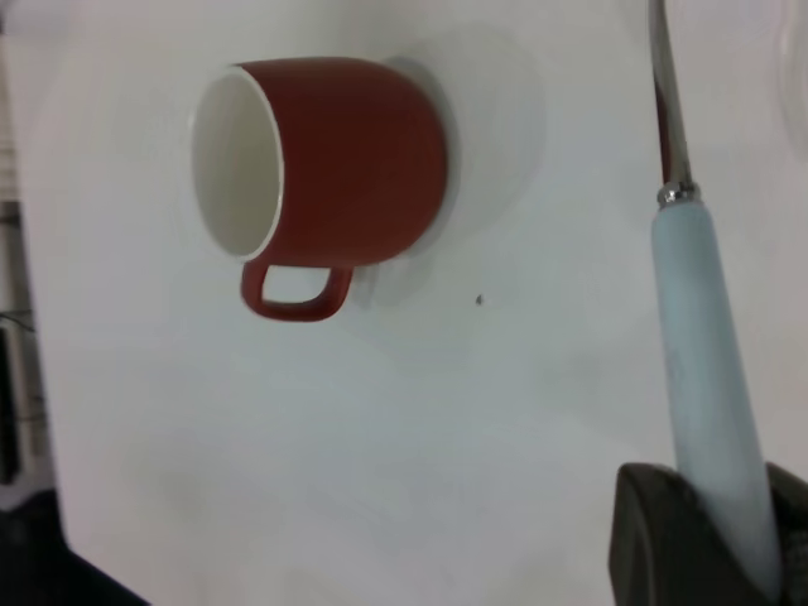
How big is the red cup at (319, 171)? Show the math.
True size ≈ 12.7 cm
Edge pixels: (319, 58), (319, 320)
Apparent size = 320 - 58 = 262 px
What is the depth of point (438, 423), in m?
0.374
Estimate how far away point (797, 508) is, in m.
0.107
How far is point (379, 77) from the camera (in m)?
0.327
